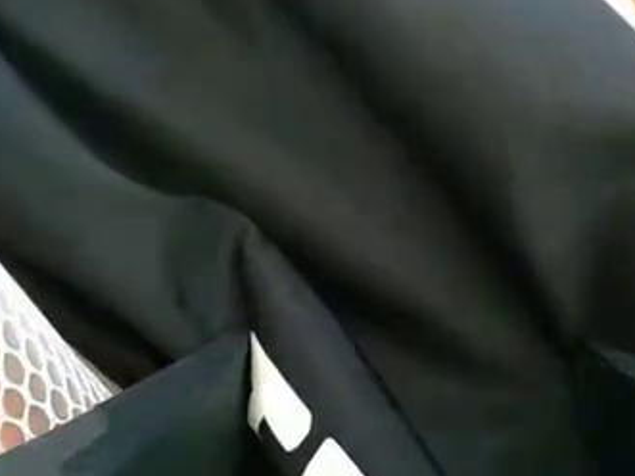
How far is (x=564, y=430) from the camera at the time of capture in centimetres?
11.3

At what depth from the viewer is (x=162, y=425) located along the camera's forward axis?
71mm

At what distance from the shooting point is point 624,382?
0.084m

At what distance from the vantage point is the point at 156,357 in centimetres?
12.3

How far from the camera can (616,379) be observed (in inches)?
3.41

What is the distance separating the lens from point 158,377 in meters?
0.086

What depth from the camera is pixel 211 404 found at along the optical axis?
85 millimetres

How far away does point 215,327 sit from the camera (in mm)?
117
